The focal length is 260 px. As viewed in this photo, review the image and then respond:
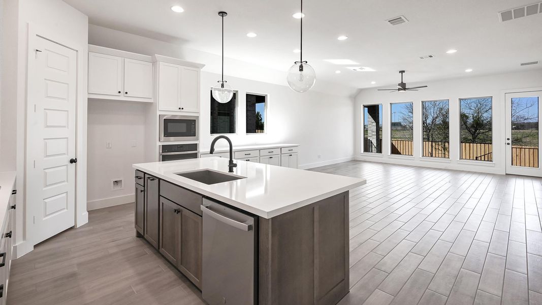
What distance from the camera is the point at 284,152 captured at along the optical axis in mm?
6594

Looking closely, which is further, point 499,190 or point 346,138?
point 346,138

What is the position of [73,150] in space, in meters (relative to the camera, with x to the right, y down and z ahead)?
(-2.46, -0.02, 3.28)

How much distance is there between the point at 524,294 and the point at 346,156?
27.3 feet

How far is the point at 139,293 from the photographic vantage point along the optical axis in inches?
79.0

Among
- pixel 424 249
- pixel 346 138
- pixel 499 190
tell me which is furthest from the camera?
pixel 346 138

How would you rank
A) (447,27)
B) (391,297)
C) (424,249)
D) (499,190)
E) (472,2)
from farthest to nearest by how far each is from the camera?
1. (499,190)
2. (447,27)
3. (472,2)
4. (424,249)
5. (391,297)

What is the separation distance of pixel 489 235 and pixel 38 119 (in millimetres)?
5211

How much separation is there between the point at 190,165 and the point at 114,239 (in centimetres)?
126

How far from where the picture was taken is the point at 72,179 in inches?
129

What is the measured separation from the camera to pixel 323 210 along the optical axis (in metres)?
1.73

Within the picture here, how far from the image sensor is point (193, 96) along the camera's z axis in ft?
15.0

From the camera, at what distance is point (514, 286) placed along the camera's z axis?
2.07 metres

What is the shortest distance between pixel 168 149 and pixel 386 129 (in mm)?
8104

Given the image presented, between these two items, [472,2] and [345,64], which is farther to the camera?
[345,64]

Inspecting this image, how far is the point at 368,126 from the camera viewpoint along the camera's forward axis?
10.4 meters

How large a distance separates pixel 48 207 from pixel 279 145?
4521mm

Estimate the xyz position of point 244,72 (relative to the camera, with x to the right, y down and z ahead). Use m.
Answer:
(-0.63, -1.88, 6.15)

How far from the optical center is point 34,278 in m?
2.22

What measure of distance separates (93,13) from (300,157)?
5.97 m

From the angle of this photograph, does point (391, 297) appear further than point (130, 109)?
No

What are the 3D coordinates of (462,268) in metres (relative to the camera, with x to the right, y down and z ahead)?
(1.71, 1.04, 2.35)

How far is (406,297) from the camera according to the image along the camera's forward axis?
6.43 ft
